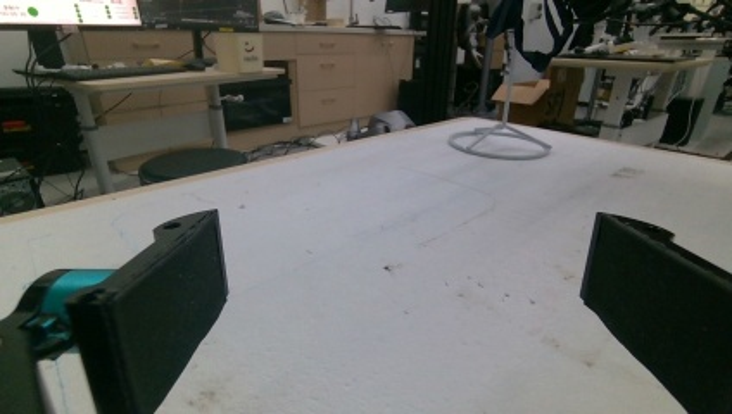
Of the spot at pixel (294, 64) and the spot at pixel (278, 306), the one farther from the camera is the spot at pixel (294, 64).
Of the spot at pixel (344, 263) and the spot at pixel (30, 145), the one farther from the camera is the spot at pixel (30, 145).
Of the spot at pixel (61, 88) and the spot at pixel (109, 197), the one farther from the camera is the spot at pixel (61, 88).
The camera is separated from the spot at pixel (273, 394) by 16.0 cm.
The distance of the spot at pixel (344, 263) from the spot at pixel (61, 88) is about 238.0 cm.
